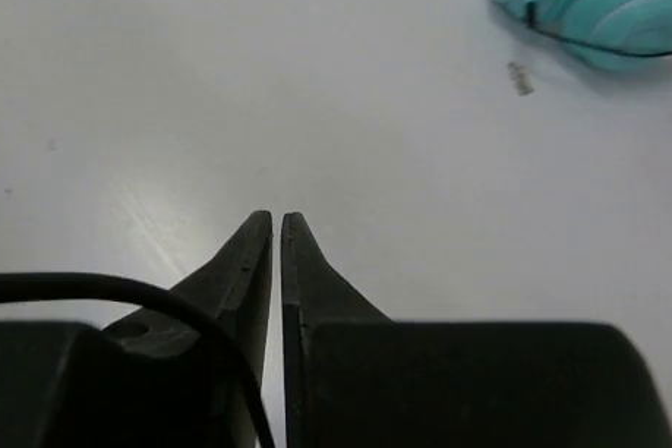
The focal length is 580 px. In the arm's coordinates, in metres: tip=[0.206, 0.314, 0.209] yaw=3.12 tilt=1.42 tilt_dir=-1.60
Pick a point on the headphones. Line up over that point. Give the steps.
Headphones: at (622, 12)
Where the gripper would land: (285, 371)
Error right in the picture ≈ 0.222 m
Error up in the picture ≈ 0.217 m
Picture right, in the arm's axes = (cos(yaw), sin(yaw)) = (cos(3.12), sin(3.12)) = (-1.000, 0.022)
Picture up, in the arm's axes = (-sin(yaw), cos(yaw)) = (-0.022, -1.000)
Move = error right × picture right + error up × picture up = 0.222 × (-1.000, 0.022) + 0.217 × (-0.022, -1.000) = (-0.227, -0.212) m
Target = tip + move = (0.206, 0.314) + (-0.227, -0.212) = (-0.021, 0.102) m
Distance to move = √((-0.227)² + (-0.212)²) = 0.311 m
Lined up before the move (within 0.02 m)? 0.311 ≥ 0.02, so no
